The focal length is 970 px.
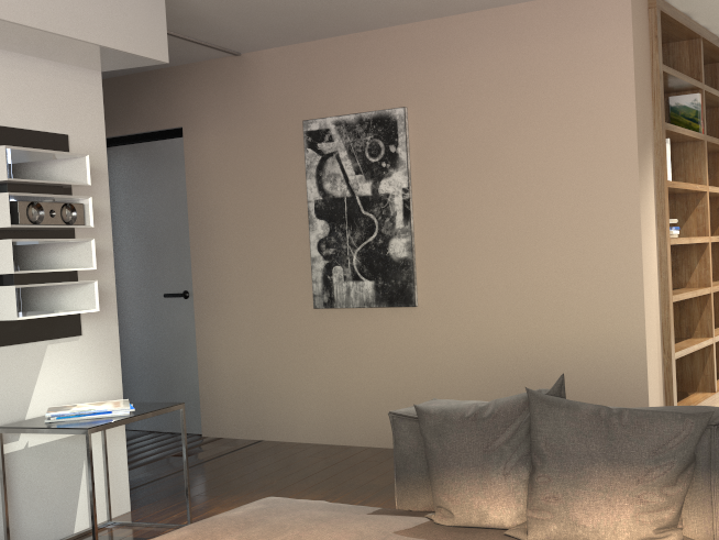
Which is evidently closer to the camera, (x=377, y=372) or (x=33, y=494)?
(x=33, y=494)

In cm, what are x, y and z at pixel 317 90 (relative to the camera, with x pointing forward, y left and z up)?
(606, 25, 110)

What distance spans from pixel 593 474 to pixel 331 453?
3.62 metres

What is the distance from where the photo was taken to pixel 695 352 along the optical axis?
5943 millimetres

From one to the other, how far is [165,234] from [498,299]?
8.67 ft

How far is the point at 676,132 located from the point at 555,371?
5.07 feet

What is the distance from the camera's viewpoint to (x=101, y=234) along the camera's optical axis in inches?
187

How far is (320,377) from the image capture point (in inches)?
242

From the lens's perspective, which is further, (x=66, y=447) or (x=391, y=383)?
(x=391, y=383)

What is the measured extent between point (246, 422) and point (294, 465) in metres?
1.02

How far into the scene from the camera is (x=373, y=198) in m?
5.82

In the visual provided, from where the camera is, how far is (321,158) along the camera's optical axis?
6024 mm

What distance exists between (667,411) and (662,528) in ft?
0.98

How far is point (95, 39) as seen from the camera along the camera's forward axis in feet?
13.8

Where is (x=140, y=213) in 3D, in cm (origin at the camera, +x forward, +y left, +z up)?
(707, 152, 39)

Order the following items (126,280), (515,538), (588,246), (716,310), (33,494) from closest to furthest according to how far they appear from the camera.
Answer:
(515,538), (33,494), (588,246), (716,310), (126,280)

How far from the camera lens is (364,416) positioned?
235 inches

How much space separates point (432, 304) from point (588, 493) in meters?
3.33

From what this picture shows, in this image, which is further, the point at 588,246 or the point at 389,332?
the point at 389,332

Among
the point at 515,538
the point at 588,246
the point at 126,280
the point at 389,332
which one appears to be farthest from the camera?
the point at 126,280

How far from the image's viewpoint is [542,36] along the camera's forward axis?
516 cm

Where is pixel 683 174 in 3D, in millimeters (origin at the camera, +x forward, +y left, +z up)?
(5943, -2048, 611)

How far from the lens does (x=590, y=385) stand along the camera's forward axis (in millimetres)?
5076
